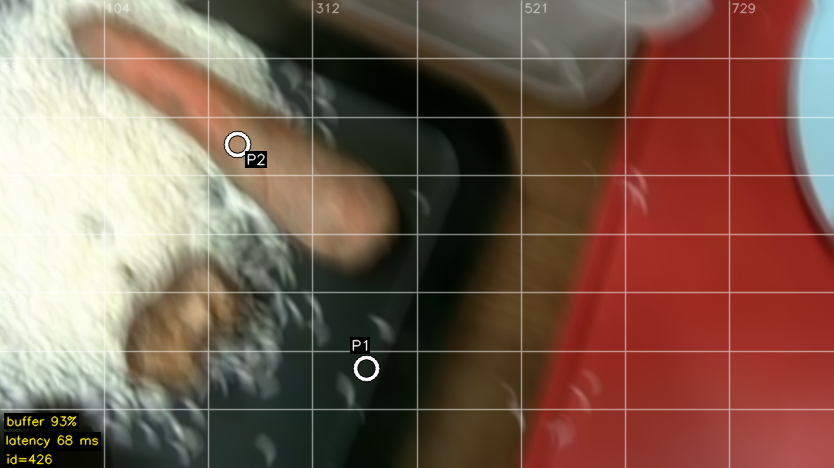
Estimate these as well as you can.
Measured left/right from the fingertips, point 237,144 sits 77 mm to the left.
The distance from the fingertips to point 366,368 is 199 mm.
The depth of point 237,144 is 255 mm.
